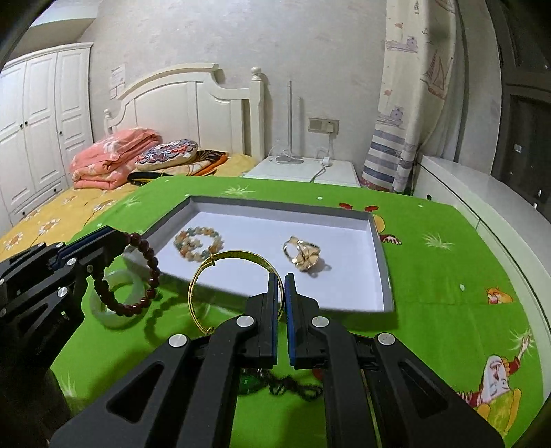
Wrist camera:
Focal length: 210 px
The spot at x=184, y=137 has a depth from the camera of 129.5 cm.
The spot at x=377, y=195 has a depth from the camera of 40.8 cm.
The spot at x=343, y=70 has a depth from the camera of 90.2 cm.
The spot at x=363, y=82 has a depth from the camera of 91.2 cm.
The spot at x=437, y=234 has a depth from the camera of 28.9 cm.
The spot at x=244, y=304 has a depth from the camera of 17.7 cm.
